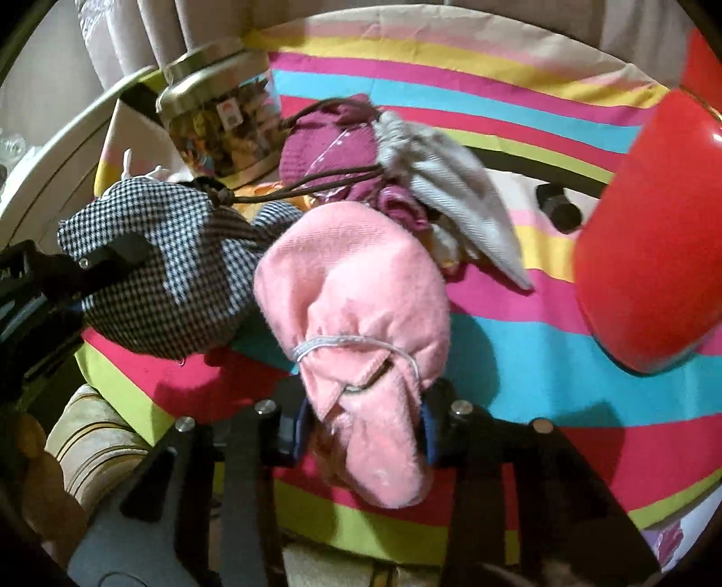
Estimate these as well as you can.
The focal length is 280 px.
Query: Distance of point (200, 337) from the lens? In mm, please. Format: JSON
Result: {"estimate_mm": 122}
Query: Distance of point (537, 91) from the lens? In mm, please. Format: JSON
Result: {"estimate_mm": 321}
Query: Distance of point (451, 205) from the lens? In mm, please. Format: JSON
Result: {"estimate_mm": 149}
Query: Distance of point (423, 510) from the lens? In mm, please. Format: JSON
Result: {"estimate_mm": 110}
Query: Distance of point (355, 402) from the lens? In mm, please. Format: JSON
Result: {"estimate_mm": 81}
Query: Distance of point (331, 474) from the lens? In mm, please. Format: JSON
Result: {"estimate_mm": 86}
